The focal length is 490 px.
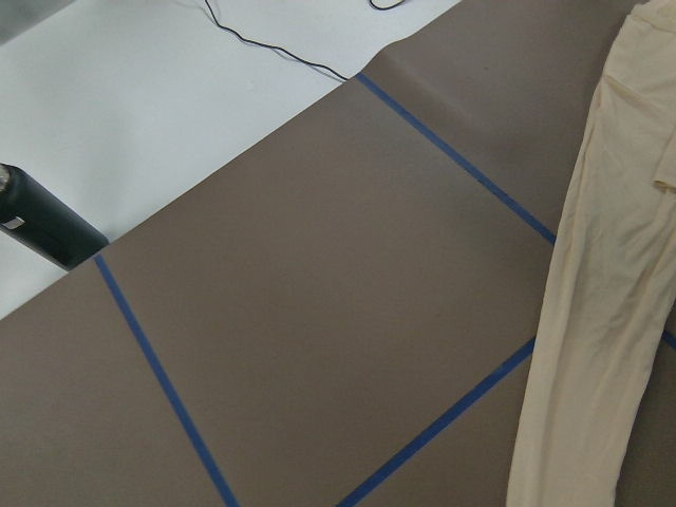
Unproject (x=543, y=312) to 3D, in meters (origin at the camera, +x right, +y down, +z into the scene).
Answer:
(0.200, 0.054, 0.479)

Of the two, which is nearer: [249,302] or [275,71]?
[249,302]

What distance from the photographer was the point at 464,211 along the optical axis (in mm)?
542

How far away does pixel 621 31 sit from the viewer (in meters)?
0.61

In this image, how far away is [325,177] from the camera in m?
0.59

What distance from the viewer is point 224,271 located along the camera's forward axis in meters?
0.56

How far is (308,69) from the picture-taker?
2.679ft

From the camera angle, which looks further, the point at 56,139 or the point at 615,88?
the point at 56,139

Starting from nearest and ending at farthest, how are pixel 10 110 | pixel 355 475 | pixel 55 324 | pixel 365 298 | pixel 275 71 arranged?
pixel 355 475, pixel 365 298, pixel 55 324, pixel 275 71, pixel 10 110

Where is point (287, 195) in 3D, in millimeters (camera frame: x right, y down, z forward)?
(-61, -73, 589)

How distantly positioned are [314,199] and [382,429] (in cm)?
26.9

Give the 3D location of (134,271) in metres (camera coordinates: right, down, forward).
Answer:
(-0.240, 0.018, 0.578)

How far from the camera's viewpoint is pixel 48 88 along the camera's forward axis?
2.973 ft

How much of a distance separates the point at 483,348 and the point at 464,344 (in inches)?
0.71

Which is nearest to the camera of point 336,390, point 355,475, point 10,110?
point 355,475

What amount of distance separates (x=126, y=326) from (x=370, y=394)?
0.28 m

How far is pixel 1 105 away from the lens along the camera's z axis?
0.91m

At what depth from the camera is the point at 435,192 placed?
1.829 ft

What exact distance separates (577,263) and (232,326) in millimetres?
361

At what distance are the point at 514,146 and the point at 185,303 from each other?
416 millimetres

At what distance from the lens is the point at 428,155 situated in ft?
1.91

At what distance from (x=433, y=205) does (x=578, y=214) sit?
150mm

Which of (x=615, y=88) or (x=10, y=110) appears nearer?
(x=615, y=88)
